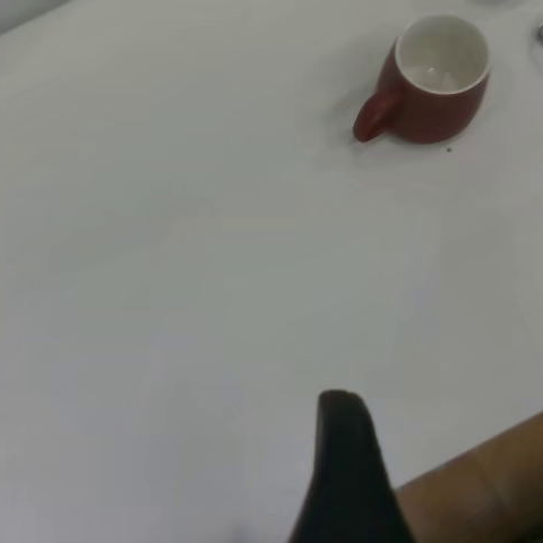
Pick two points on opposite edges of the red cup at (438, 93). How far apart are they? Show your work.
Actual size ≈ 9.1 cm
Edges: (384, 66), (476, 112)
Size in the image = √((476 - 384)² + (112 - 66)²) = 103 px
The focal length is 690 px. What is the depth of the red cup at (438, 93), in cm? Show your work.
Depth = focal length · actual size / size in the image = 690 · 9.1 / 103 = 61.0 cm
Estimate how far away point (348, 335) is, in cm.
61.0
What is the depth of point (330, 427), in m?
0.110
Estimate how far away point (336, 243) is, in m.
0.635
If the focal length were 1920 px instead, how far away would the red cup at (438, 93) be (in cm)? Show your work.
Depth = focal length · actual size / size in the image = 1920 · 9.1 / 103 = 169.6 cm
